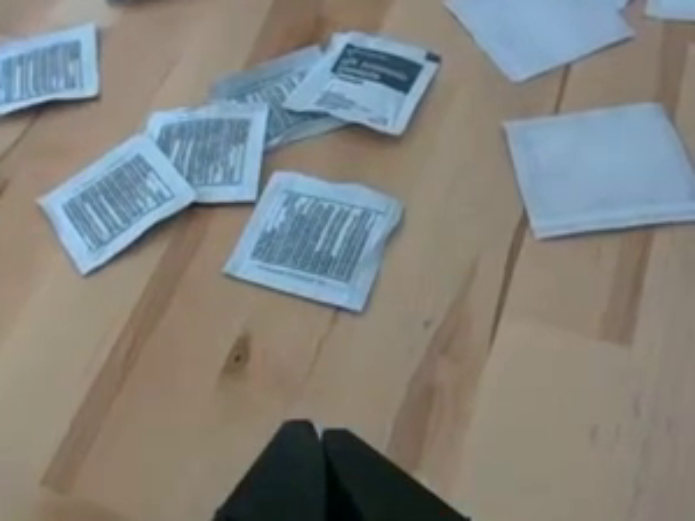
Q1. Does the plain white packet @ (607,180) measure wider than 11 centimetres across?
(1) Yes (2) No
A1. (2) No

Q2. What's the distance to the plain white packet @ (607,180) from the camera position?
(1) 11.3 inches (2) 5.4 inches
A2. (1) 11.3 inches

